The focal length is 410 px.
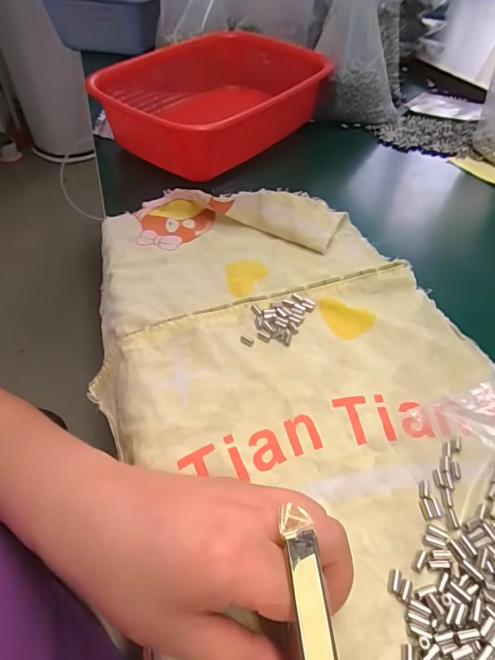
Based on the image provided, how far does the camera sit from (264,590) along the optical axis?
15.6cm

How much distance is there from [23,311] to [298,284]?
4.962 ft

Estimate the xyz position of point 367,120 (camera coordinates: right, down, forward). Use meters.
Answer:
(0.171, -0.298, 0.584)

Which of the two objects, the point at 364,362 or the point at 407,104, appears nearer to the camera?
the point at 364,362

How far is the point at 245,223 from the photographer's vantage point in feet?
1.363

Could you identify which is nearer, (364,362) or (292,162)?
(364,362)

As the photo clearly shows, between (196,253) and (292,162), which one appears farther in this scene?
(292,162)

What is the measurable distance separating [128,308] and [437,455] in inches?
9.76

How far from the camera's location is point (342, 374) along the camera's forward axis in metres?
0.293

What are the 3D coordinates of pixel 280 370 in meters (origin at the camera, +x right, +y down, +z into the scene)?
(0.024, 0.029, 0.295)

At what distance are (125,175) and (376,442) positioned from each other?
0.455 m

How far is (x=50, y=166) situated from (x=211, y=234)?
2443mm

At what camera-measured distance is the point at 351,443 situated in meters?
0.257

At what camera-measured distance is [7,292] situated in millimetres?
1587

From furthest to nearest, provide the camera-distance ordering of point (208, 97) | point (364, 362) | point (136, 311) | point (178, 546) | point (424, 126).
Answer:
point (208, 97)
point (424, 126)
point (136, 311)
point (364, 362)
point (178, 546)

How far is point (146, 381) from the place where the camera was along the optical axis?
0.284m

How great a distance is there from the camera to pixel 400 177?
23.10 inches

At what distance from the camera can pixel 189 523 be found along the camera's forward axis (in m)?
0.166

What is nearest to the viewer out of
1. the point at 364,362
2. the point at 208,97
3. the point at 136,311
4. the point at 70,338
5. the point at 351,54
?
the point at 364,362

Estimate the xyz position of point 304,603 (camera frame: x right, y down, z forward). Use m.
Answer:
(0.021, 0.102, 0.153)

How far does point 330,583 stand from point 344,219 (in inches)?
13.09

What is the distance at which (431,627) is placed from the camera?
19.1 centimetres

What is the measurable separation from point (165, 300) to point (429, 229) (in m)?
0.449
